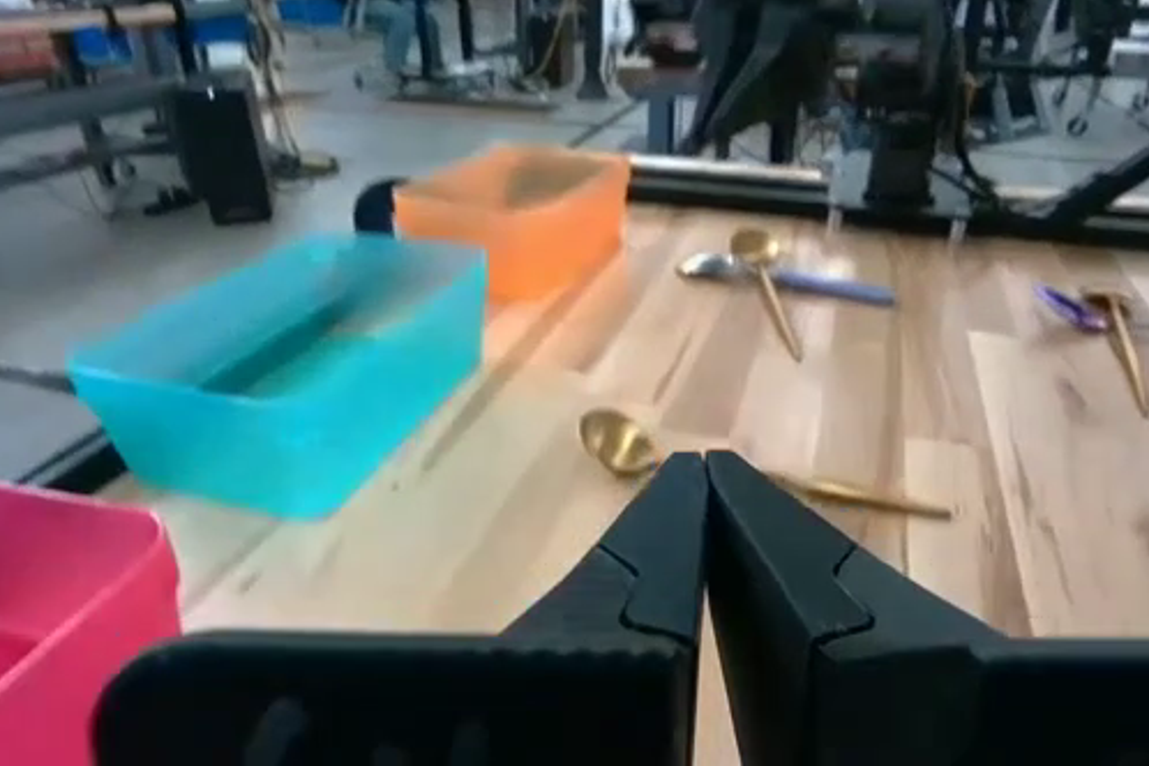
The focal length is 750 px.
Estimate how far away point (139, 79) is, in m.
3.396
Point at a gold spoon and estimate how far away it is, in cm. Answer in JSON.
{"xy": [619, 444], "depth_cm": 36.2}
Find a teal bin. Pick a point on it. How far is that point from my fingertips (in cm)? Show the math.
Where the fingertips would meet: pixel (710, 488), depth ≈ 11.0 cm
Teal bin: pixel (275, 377), depth ≈ 43.4 cm
Ahead = object depth - fingertip depth = 43.4 - 11.0 = 32.4 cm
Right of the fingertips ≈ -22.3 cm
Down from the fingertips ≈ -0.8 cm
Distance = sqrt(ahead^2 + right^2 + down^2) = sqrt(32.4^2 + (-22.3)^2 + (-0.8)^2) = 39.3 cm
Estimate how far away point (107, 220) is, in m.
3.326
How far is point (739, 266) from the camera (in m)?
0.589
